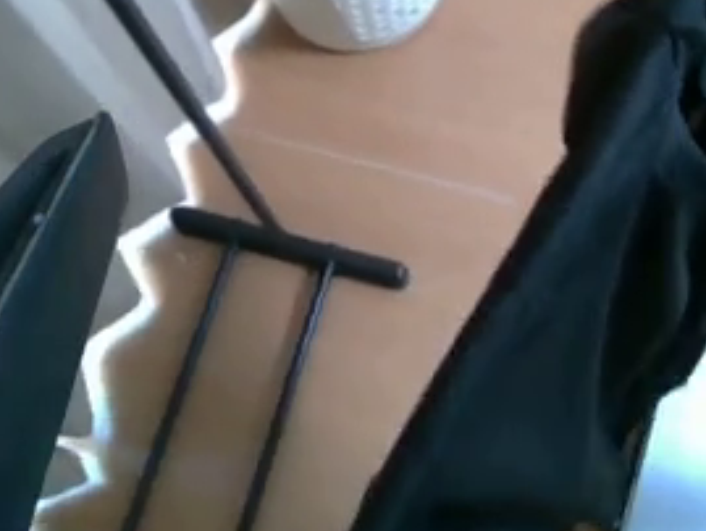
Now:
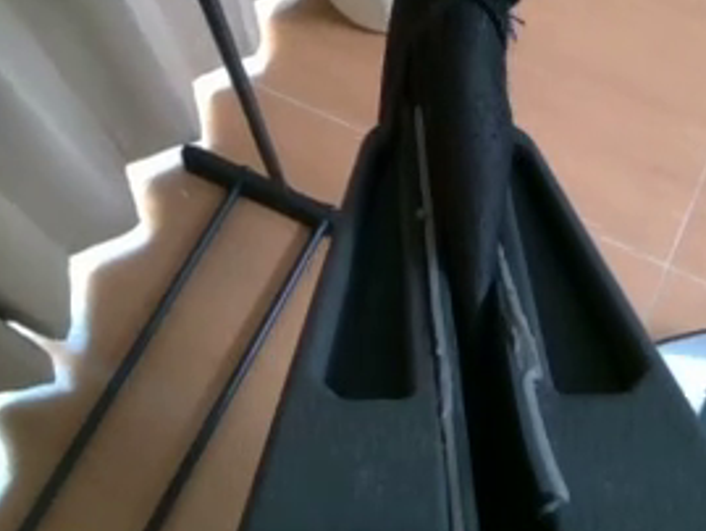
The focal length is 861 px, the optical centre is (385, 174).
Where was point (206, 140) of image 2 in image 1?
[191, 198]
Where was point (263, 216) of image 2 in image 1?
[267, 267]
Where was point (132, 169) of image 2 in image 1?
[123, 242]
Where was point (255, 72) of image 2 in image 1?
[225, 116]
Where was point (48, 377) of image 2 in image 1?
[80, 477]
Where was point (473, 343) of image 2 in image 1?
on the gripper
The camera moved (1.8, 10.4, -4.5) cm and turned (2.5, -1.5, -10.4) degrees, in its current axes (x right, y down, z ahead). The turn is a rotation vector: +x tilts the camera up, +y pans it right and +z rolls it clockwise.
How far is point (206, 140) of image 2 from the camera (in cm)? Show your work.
Match in image 1: (191, 198)
Lens distortion: small
Corrected for the turn = (191, 198) rotated by (-2.5, 1.5, 10.4) degrees = (210, 202)
Shift in y = 202 - 140 = 62 px
Pixels from centre = 202 - 174 = 28 px
Depth = (focal length × move down - pixels from centre × move ahead) / shift = (861 × 10.4 - 28 × (-4.5)) / 62 = (8954.4 - (-126)) / 62 = 9080.4 / 62 = 146.5 cm
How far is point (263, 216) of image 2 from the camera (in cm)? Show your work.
Match in image 1: (267, 267)
Lens distortion: small
Corrected for the turn = (267, 267) rotated by (-2.5, 1.5, 10.4) degrees = (271, 284)
Shift in y = 284 - 216 = 68 px
Pixels from centre = 284 - 174 = 110 px
Depth = (focal length × move down - pixels from centre × move ahead) / shift = (861 × 10.4 - 110 × (-4.5)) / 68 = (8954.4 - (-495)) / 68 = 9449.4 / 68 = 139.0 cm
